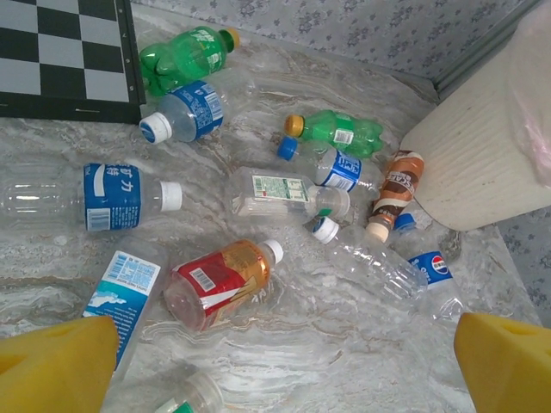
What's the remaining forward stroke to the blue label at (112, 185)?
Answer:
210mm
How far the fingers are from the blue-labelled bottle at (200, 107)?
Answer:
340mm
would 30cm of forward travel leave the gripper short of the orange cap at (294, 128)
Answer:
yep
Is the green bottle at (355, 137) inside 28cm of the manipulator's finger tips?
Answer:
nope
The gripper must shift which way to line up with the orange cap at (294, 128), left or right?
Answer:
right
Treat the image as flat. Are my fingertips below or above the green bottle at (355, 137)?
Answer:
below
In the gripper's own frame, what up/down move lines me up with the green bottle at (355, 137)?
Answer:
down by 51mm
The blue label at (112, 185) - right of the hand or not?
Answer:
nope
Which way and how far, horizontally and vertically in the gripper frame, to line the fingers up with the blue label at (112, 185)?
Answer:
left by 154mm / down by 41mm
